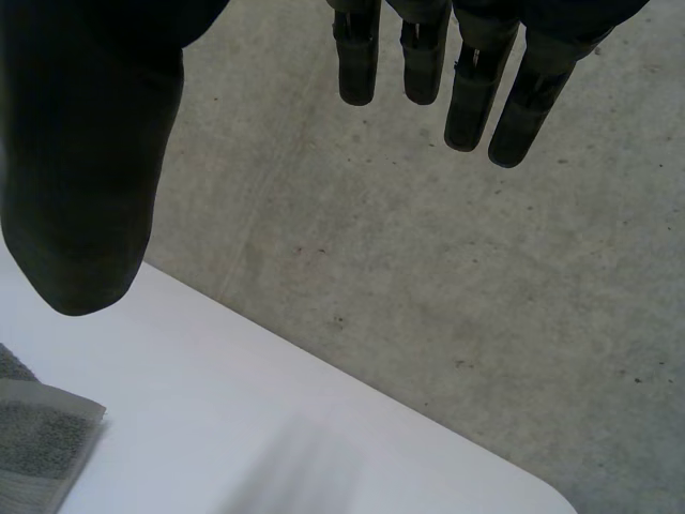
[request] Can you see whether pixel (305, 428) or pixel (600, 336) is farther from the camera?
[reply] Pixel (600, 336)
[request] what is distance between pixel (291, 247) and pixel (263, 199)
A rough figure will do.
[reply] 9cm
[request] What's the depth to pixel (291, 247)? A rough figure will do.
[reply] 71cm
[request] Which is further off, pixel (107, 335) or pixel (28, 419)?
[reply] Pixel (107, 335)
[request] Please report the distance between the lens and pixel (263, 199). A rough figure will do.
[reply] 71cm
